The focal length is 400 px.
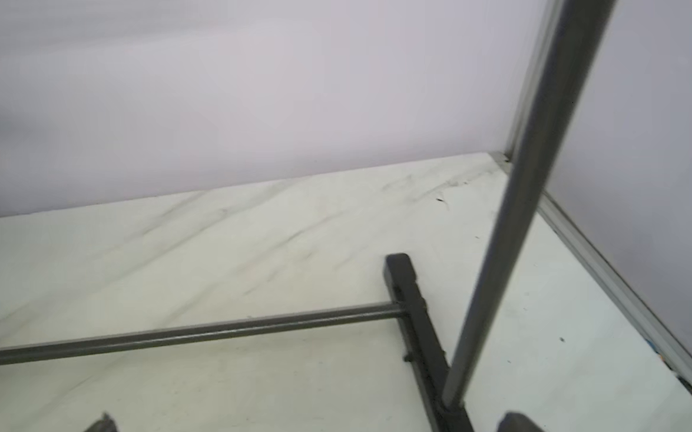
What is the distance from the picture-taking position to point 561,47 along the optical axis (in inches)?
5.96

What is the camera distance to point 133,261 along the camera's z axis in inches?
17.90

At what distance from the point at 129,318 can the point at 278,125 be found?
0.296 m

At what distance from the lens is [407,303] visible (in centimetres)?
39.4

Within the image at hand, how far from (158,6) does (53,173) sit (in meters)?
0.267

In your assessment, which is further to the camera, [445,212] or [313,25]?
[445,212]

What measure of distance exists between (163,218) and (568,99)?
0.484m

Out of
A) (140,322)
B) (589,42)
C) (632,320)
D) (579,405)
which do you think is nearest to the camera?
(589,42)

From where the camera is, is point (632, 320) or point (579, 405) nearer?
point (579, 405)

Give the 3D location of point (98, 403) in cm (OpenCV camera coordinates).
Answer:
(-22.3, 15.7, 33.5)

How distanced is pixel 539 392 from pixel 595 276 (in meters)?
0.175

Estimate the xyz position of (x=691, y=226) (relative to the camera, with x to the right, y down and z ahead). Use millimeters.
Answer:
(327, 10, 417)

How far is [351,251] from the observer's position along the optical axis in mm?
475

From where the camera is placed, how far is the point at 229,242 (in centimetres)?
48.2

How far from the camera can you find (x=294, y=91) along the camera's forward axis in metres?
0.521

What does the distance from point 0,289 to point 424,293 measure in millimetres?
480

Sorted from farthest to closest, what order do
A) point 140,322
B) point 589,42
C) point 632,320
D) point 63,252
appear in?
point 63,252 → point 632,320 → point 140,322 → point 589,42

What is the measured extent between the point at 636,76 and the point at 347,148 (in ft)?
1.109

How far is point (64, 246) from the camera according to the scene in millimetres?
469

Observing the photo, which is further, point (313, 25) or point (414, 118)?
point (414, 118)

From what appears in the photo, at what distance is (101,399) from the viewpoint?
0.338m

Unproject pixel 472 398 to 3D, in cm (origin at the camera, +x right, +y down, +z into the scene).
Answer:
(10.7, 14.7, 35.7)

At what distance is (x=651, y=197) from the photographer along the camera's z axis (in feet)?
1.490
